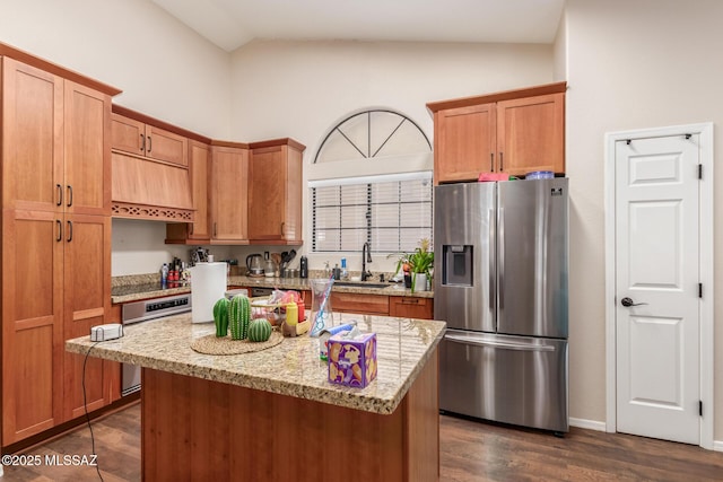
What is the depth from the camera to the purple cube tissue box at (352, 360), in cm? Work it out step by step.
Opposite edges: (362, 333), (362, 389)
True span across the view ≈ 16.0 cm
Span in the image = 389 − 333 = 56 px
Focal length ≈ 350 px
Distance from the camera = focal length × true span ÷ span in the image = 350 × 16.0 ÷ 56 = 100.0 cm
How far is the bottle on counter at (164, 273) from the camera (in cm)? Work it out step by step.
Opposite edges: (164, 262), (164, 284)
True span across the view ≈ 23.2 cm
Span in the image = 284 − 262 = 22 px
Distance from the camera = focal length × true span ÷ span in the image = 350 × 23.2 ÷ 22 = 369.1 cm
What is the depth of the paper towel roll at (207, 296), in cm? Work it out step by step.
Opposite edges: (209, 262), (209, 322)
True span across the view ≈ 29.7 cm
Span in the image = 322 − 262 = 60 px
Distance from the camera = focal length × true span ÷ span in the image = 350 × 29.7 ÷ 60 = 173.2 cm
